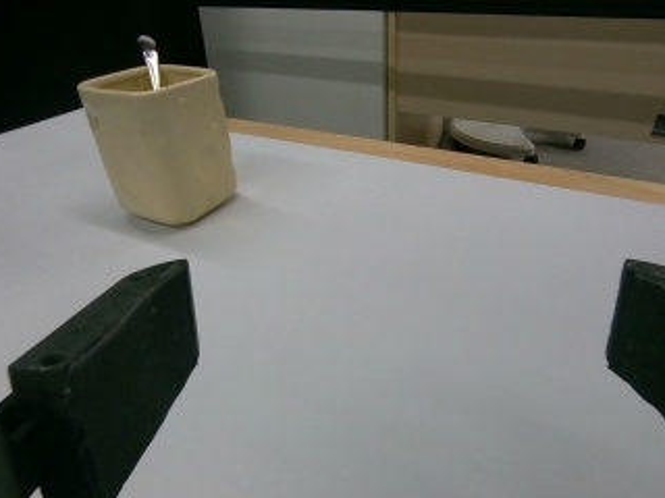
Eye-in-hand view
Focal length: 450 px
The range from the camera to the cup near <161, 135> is 32 cm.
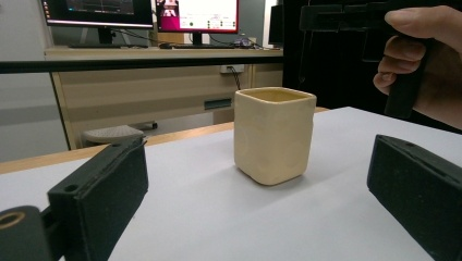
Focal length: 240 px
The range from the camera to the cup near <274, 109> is 26 cm.
